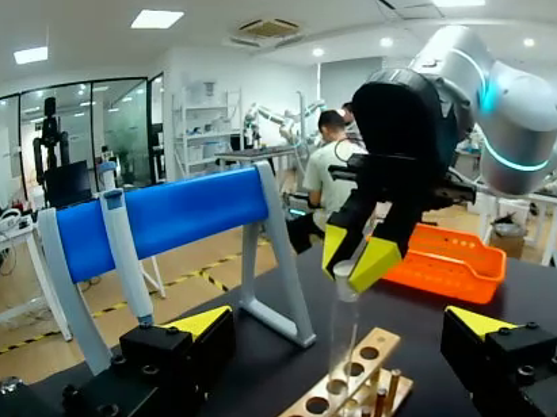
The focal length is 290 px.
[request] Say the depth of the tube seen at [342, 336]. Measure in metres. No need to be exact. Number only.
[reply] 0.21
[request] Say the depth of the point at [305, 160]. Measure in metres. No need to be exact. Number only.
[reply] 3.05
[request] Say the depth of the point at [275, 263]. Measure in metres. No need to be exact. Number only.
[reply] 2.30
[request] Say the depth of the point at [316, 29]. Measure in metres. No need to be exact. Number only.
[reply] 3.83
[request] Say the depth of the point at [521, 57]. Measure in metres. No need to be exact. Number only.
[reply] 3.07
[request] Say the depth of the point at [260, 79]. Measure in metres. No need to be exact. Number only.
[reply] 5.38
